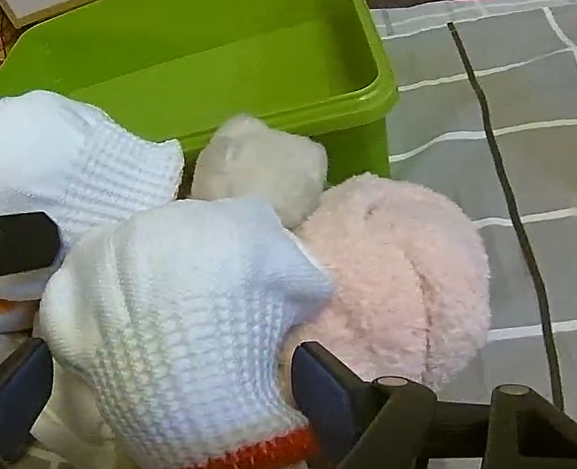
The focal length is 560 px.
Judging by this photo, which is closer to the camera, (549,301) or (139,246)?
(139,246)

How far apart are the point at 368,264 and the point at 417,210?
0.03m

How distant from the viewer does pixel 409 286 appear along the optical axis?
0.566ft

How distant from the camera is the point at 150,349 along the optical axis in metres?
0.12

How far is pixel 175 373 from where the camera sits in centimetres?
11.5

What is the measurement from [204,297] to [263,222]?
28mm

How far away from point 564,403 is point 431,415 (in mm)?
139

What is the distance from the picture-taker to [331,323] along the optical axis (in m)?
0.17

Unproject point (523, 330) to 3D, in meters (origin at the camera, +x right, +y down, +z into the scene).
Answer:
(0.098, 0.039, 0.214)

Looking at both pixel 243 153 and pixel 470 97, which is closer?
pixel 243 153

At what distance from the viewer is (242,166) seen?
0.650ft

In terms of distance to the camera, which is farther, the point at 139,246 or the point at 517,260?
the point at 517,260

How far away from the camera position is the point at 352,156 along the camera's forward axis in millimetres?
250

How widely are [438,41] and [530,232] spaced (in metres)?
0.16

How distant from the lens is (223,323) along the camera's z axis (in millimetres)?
121

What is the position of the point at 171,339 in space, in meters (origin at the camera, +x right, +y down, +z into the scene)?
(-0.025, 0.023, 0.117)

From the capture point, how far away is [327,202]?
0.20m

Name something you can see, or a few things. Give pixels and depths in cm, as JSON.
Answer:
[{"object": "pink plush", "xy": [407, 271], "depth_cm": 17.6}, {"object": "orange-cuffed glove", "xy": [189, 339], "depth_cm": 11.8}]
